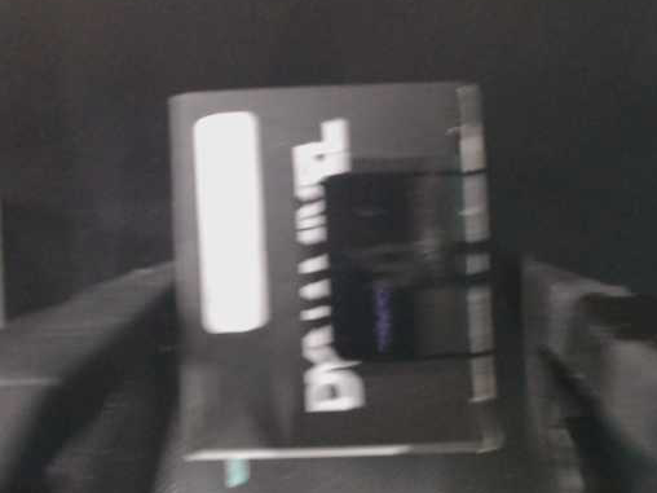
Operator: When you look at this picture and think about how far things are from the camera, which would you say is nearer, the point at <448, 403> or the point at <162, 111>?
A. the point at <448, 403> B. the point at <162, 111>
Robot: A. the point at <448, 403>
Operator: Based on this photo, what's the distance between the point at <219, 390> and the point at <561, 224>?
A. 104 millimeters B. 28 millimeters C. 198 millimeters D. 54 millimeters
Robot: A. 104 millimeters
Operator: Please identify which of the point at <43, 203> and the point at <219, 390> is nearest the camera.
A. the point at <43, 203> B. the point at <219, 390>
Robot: B. the point at <219, 390>
